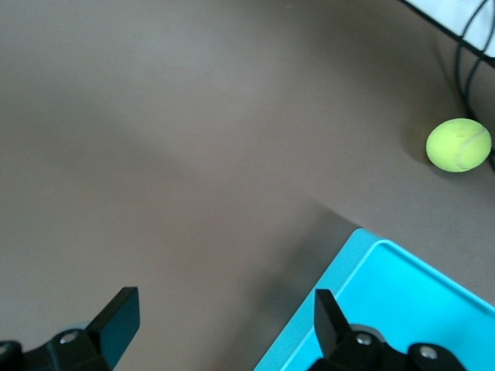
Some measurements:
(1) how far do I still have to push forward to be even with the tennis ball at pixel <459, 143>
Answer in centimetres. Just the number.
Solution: 20.0
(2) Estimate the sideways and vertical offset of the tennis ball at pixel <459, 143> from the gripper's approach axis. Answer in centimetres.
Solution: 26.4 to the right; 8.9 up
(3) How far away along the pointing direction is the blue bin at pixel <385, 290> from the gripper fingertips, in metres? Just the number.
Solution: 0.258
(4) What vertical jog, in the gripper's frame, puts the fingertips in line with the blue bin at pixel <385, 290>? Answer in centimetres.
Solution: 12.3 down
